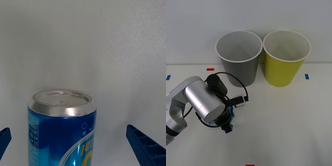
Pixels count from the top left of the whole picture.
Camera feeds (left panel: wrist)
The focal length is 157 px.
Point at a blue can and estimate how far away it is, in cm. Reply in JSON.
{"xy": [61, 153], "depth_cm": 10.3}
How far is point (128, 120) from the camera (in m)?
0.141
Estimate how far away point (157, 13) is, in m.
0.122
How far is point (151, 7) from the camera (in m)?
0.122
